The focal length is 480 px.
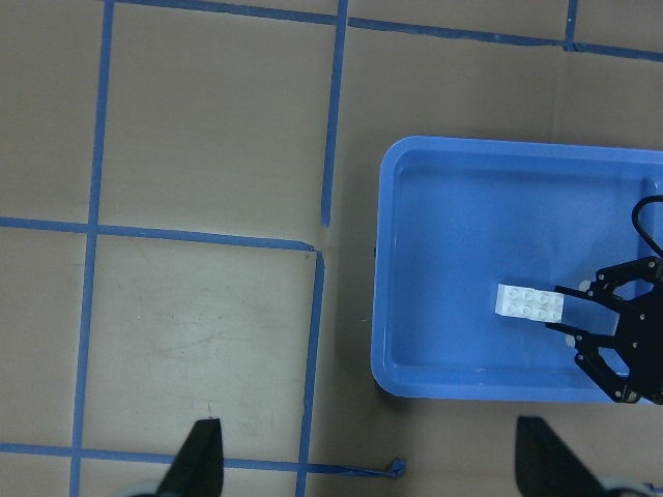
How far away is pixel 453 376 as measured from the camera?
1.682ft

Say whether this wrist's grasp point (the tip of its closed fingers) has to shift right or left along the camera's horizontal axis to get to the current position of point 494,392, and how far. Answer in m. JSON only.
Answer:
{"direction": "right", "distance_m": 0.153}

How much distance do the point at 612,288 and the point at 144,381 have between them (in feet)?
1.583

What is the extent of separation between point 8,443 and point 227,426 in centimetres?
23.2

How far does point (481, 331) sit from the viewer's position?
0.522 m

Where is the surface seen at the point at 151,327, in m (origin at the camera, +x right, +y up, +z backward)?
(-0.195, -0.085, -0.508)

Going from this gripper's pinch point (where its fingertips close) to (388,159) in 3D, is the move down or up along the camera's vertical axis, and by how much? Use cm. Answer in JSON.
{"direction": "up", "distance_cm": 14.7}

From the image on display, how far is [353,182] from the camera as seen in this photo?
512 millimetres

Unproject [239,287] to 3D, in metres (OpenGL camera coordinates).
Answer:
(-0.102, -0.042, -0.510)

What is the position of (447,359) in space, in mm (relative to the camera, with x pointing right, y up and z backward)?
(121, -122, -522)

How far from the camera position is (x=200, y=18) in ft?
1.639

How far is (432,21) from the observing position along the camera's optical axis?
511 mm

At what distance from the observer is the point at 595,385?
50.8 cm

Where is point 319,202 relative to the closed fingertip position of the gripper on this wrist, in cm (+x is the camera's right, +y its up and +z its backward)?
(-2.9, 10.7, -35.1)

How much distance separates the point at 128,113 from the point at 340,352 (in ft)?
1.104

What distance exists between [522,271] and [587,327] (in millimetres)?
96

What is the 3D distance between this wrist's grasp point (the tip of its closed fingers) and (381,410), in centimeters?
38.1

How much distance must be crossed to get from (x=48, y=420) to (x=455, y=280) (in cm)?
46.0

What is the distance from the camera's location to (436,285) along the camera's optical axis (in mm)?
518

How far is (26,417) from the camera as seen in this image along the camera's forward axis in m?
0.506

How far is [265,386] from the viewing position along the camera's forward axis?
0.515 metres

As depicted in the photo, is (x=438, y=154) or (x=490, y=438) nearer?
(x=438, y=154)

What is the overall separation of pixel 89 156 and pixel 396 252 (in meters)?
0.337
